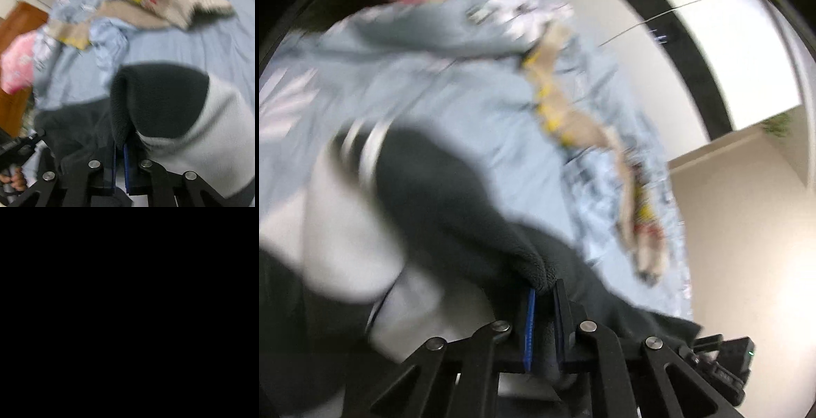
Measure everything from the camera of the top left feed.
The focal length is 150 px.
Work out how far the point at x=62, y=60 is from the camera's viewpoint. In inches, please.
19 in.
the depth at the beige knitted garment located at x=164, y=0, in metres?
0.22 m.
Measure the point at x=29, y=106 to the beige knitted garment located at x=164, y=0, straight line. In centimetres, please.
114 cm.
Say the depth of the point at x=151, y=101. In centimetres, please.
10 cm.
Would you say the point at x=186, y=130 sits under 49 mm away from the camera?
Nope.
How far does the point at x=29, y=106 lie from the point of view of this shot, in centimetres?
95 cm.
